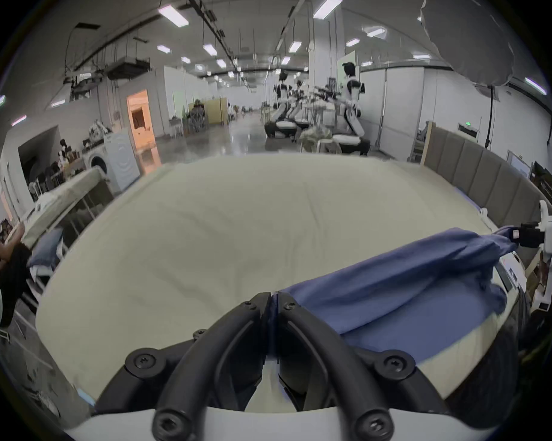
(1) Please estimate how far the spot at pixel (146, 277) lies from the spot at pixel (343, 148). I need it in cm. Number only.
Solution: 264.1
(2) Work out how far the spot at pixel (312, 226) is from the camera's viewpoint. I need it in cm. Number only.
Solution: 41.8
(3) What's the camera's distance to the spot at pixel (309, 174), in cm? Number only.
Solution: 68.7
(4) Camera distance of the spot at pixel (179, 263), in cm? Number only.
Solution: 31.9
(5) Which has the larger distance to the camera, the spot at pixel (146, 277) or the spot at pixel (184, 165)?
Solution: spot at pixel (184, 165)
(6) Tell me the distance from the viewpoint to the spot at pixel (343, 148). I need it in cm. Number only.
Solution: 226.9
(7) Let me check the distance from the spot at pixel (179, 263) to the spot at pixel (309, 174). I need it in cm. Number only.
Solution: 57.9
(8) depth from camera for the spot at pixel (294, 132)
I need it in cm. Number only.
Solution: 343.6
